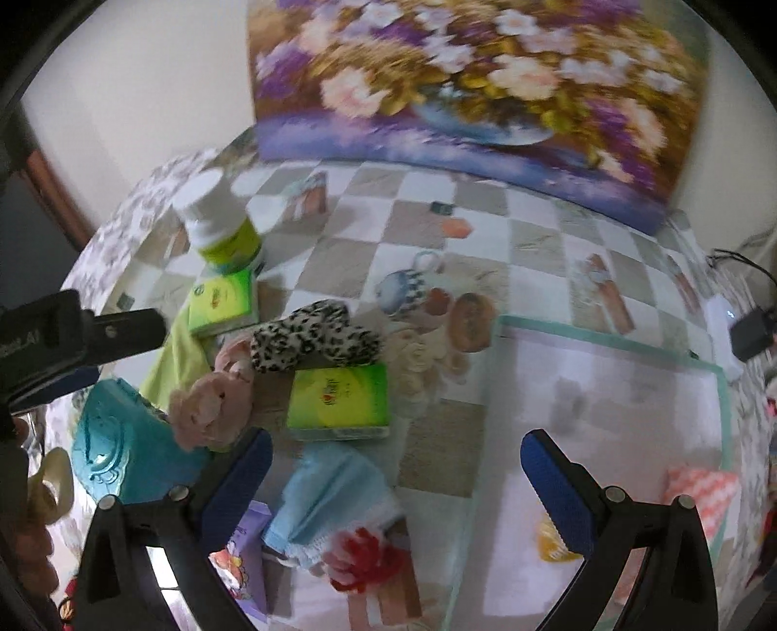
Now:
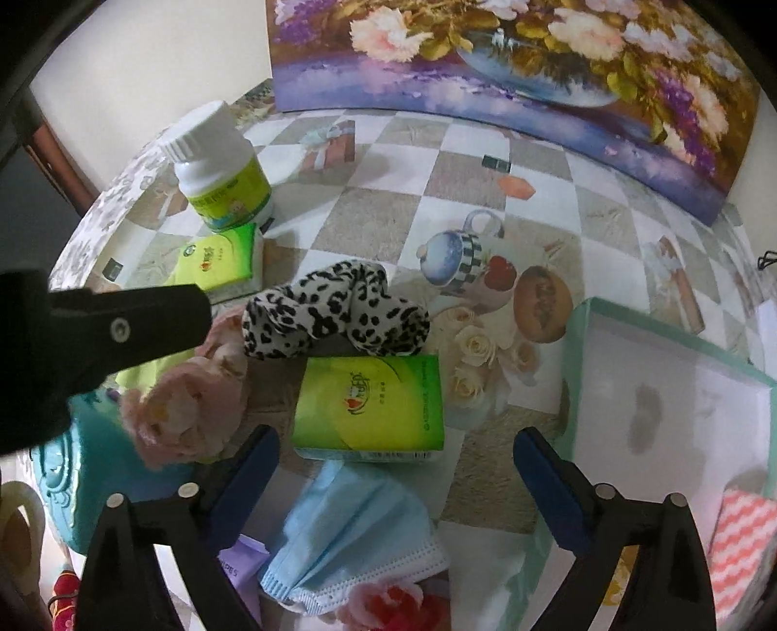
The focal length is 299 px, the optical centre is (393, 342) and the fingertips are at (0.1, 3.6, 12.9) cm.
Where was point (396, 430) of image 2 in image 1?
[356, 414]
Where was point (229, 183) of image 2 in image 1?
[230, 239]
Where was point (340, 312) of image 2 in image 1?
[317, 337]
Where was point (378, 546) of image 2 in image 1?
[350, 505]
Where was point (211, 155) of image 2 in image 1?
[216, 216]
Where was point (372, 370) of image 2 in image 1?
[341, 376]
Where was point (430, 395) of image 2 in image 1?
[379, 390]
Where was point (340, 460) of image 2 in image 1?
[319, 440]
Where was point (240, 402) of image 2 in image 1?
[248, 403]
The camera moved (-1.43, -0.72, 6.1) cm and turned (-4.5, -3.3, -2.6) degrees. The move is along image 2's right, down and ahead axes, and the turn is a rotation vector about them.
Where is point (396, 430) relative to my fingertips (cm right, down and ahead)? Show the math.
Match in image 1: (356, 414)
Lens distortion: small
Without the rotation = (356, 414) rotated by (4.5, 3.3, 2.6) degrees = (371, 388)
Shift in y = 388 - 430 = -42 px
Pixels from centre = 388 - 342 = 46 px
Depth = (focal length * move down - pixels from centre * move ahead) / shift = (299 * (-0.72) - 46 * 6.1) / (-42) = (-215.28 - 280.6) / (-42) = -495.88 / (-42) = 11.8 cm
Right of the camera = (x - centre x) * depth / focal length = (396 - 393) * 11.8 / 299 = 0.1 cm
Down from the camera = (y - centre y) * depth / focal length = (430 - 342) * 11.8 / 299 = 3.5 cm
Offset = (right, down, depth) - fingertips = (0.1, 3.5, 11.8) - (0.1, 3.6, 12.9) = (0.0, -0.1, -1.1) cm
Between the fingers? yes
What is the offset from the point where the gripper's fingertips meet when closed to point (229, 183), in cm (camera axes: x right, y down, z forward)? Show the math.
Match in image 1: (230, 239)
Lens distortion: too large to triangulate
Depth: about 15.1 cm
Right of the camera: about -10.6 cm
Down from the camera: about -10.2 cm
Offset = (right, down, depth) - fingertips = (-10.6, -10.2, 15.1) - (0.1, 3.6, 12.9) = (-10.7, -13.8, 2.2) cm
Between the fingers? no
